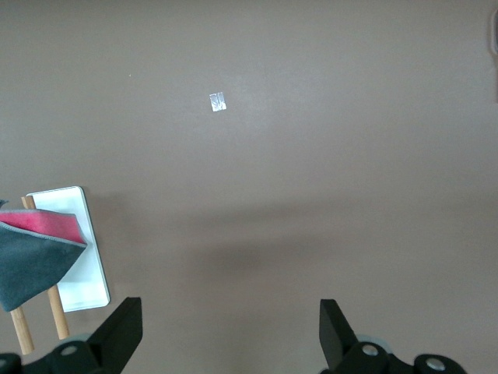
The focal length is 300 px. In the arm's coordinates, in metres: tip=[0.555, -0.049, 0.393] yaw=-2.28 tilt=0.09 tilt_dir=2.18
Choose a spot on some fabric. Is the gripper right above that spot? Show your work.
Fabric: pixel (36, 257)
Going straight down, the gripper lands at: (250, 186)
Gap right in the image ≈ -0.327 m
Gap up in the image ≈ -0.083 m
Image right, in the arm's axes = (cos(yaw), sin(yaw)) = (cos(-2.28), sin(-2.28)) = (-0.651, -0.759)
Image up, in the arm's axes = (-sin(yaw), cos(yaw)) = (0.759, -0.651)
Move = gap right × image right + gap up × image up = -0.327 × (-0.651, -0.759) + (-0.083) × (0.759, -0.651) = (0.150, 0.302) m
Target = tip + move = (0.555, -0.049) + (0.150, 0.302) = (0.705, 0.253) m
Distance to move = √(0.150² + 0.302²) = 0.337 m
Lined up (within 0.02 m)? 0.337 ≥ 0.02, so no
